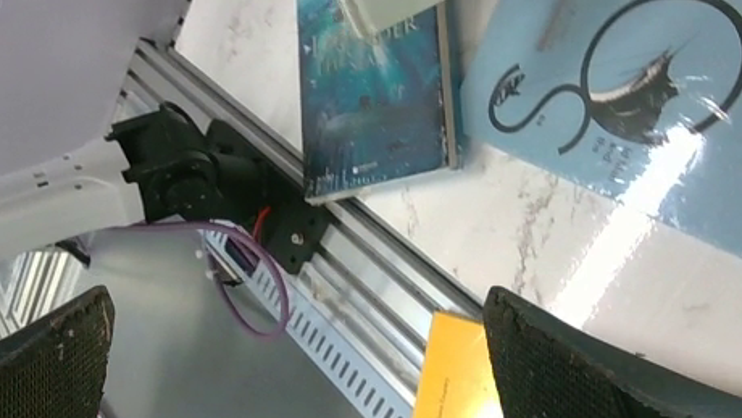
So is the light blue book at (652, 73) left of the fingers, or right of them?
right

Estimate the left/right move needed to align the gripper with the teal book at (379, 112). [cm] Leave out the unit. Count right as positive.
6.3

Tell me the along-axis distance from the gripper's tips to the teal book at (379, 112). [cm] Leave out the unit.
29.1

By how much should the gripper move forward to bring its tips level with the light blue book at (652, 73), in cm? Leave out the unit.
21.9

